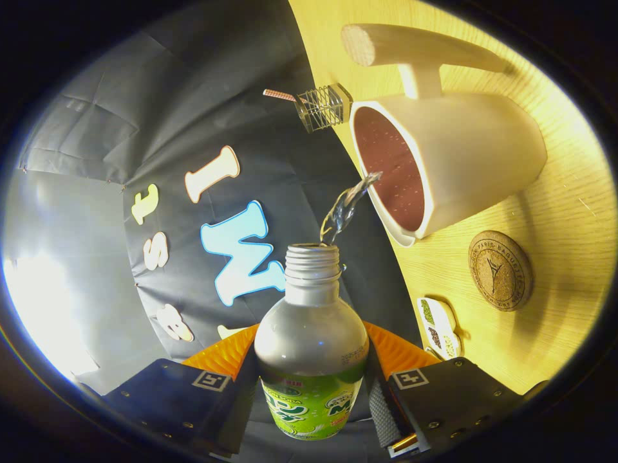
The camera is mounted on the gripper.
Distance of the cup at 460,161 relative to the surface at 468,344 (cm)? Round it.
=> A straight line from the surface at 468,344 to the cup at 460,161 would be 29 cm long.
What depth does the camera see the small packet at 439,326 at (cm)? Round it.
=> The small packet at 439,326 has a depth from the camera of 25 cm.
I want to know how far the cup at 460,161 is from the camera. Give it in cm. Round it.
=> Looking through the camera, the cup at 460,161 is about 5 cm away.
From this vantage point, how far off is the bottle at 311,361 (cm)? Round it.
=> From where the picture was taken, the bottle at 311,361 is about 8 cm away.
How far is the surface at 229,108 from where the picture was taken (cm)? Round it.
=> The scene depth at the surface at 229,108 is 66 cm.
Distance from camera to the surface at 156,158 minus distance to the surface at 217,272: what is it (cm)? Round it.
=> The front-to-back separation from the surface at 217,272 back to the surface at 156,158 is 16 cm.
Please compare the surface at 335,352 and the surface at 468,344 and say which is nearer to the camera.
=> Between the surface at 335,352 and the surface at 468,344, the one closer to the camera is the surface at 335,352.
